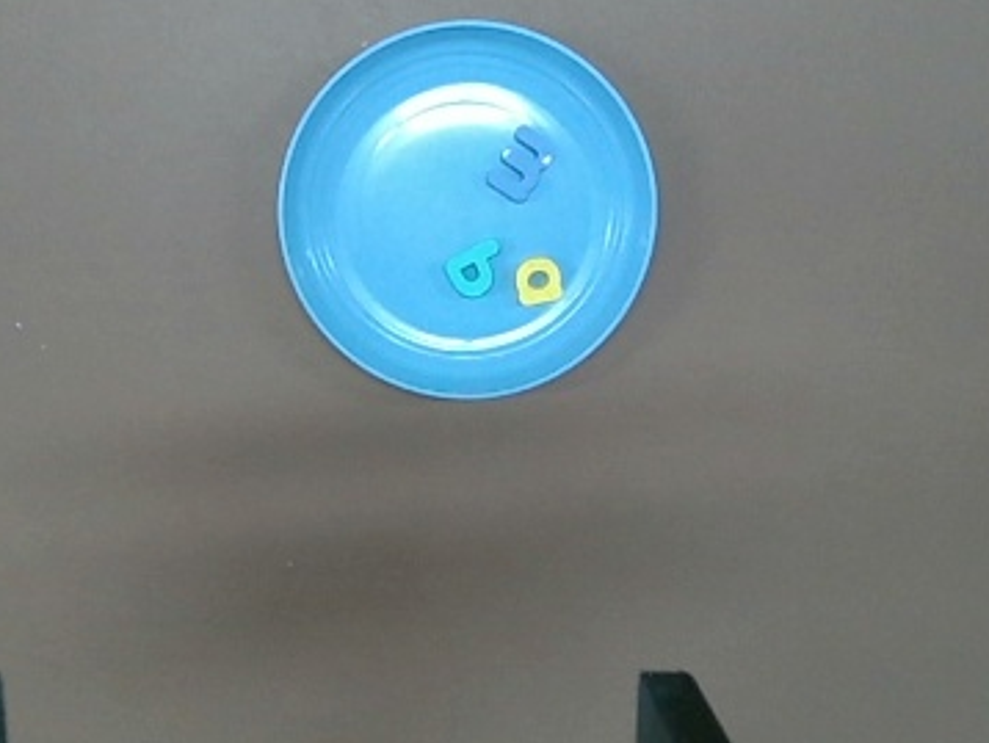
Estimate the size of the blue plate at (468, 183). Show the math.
Actual size ≈ 19.6 cm
Opposite edges: (280, 209), (656, 209)
Size in the image = 656 − 280 = 376 px
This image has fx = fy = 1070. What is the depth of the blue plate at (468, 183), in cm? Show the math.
Distance from the camera = focal length × actual size ÷ size in the image = 1070 × 19.6 ÷ 376 = 55.8 cm
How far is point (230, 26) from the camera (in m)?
0.569
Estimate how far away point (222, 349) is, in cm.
59.0
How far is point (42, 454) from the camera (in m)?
0.597
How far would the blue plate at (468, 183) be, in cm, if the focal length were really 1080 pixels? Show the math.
Distance from the camera = focal length × actual size ÷ size in the image = 1080 × 19.6 ÷ 376 = 56.3 cm
